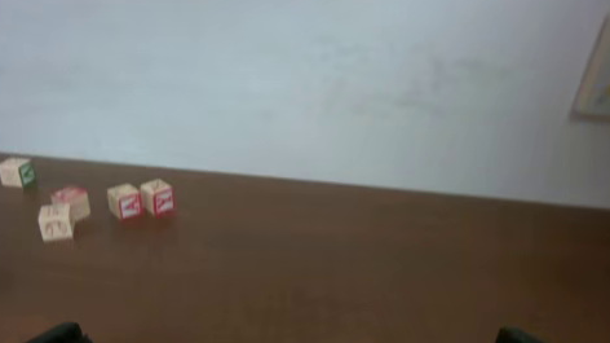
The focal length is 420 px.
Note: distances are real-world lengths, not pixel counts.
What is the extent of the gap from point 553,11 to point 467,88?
5.12 inches

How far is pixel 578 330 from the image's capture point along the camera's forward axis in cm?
39.3

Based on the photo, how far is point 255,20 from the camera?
1.831 feet

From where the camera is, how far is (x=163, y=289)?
0.396m

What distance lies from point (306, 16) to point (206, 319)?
392 millimetres

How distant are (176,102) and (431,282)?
1.387 ft

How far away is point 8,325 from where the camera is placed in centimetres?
33.8

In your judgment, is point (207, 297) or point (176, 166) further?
point (176, 166)

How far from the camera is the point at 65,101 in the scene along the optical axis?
2.030 feet

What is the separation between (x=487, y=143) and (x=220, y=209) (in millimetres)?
386

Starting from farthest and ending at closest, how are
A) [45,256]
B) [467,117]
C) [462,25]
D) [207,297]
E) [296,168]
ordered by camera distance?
[296,168] > [467,117] > [462,25] > [45,256] > [207,297]

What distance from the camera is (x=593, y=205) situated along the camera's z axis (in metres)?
0.635

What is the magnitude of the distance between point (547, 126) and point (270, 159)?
391 mm

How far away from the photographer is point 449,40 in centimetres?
55.5

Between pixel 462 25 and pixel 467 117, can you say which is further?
pixel 467 117

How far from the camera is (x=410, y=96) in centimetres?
58.7

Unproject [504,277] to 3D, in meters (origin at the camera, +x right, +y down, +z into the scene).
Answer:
(0.217, 0.116, 0.460)

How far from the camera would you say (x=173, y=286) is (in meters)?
0.401

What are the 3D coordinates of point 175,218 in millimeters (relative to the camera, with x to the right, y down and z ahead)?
(-164, 59, 519)

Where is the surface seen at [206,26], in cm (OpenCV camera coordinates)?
(-13.3, -19.3, 56.5)

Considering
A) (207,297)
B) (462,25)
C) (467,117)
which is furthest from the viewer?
(467,117)

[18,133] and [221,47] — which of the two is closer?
[221,47]

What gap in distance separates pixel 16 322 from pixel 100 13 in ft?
1.351
